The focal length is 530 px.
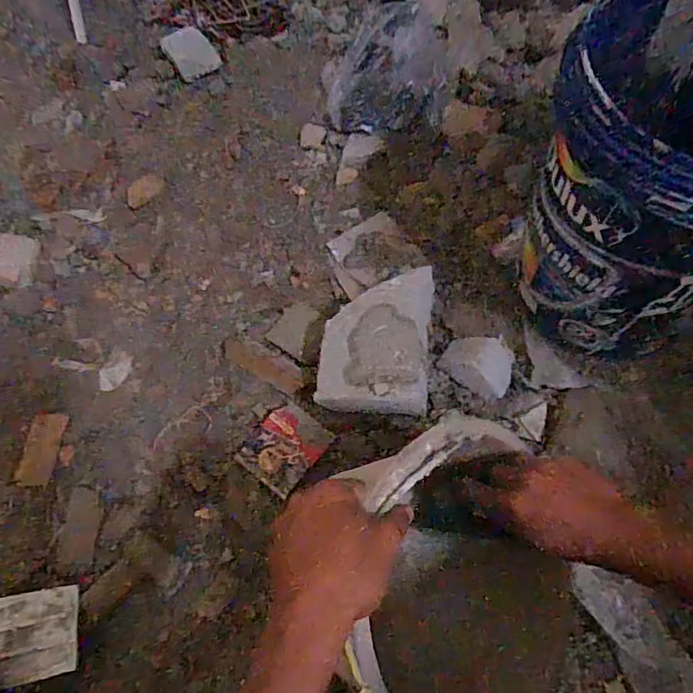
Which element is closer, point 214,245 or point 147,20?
point 214,245

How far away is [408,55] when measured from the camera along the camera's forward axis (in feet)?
3.05

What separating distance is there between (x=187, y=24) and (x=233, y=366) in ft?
2.47

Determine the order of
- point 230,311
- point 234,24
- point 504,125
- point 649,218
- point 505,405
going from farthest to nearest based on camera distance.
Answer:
point 234,24
point 504,125
point 230,311
point 505,405
point 649,218

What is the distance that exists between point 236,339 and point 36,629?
421 mm

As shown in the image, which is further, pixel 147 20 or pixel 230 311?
pixel 147 20

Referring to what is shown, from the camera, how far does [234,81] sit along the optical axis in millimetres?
1016

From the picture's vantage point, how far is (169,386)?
2.512 feet

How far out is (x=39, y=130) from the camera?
3.303 feet

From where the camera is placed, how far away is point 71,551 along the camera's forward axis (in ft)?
2.19

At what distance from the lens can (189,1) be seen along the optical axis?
1.09 m

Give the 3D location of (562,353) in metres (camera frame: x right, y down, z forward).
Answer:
(0.302, 0.010, 0.740)

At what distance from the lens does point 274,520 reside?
0.67 metres

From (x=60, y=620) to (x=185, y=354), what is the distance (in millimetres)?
360

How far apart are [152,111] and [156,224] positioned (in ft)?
0.86

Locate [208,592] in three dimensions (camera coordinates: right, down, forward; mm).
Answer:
(-167, 298, 643)

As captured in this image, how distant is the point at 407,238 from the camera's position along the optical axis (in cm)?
86.5

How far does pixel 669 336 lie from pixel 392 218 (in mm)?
442

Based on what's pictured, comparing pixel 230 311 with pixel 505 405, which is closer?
pixel 505 405

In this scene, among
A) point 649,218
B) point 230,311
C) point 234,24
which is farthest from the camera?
point 234,24

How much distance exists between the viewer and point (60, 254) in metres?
0.89

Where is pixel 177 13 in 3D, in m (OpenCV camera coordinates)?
(-0.344, -0.677, 1.079)

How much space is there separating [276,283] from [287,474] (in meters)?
0.30
